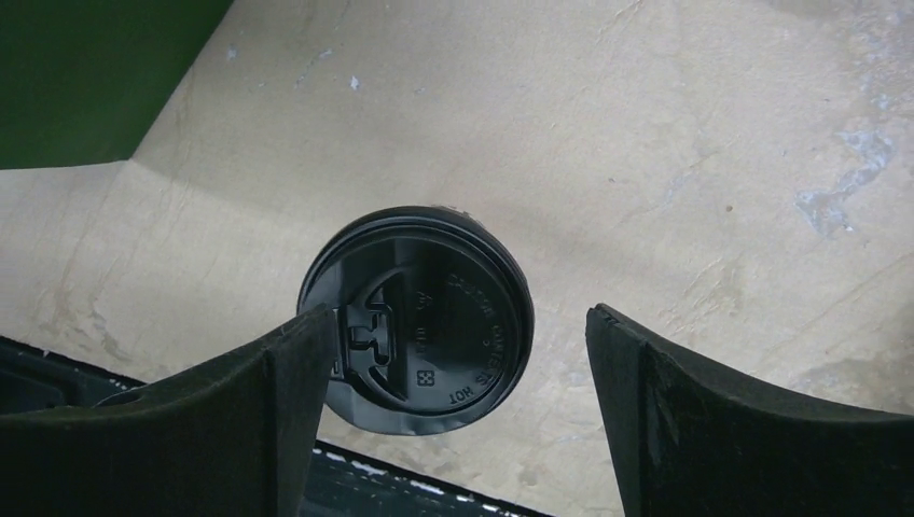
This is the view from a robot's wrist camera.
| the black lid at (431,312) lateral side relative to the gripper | left |
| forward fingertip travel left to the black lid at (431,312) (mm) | 7 |
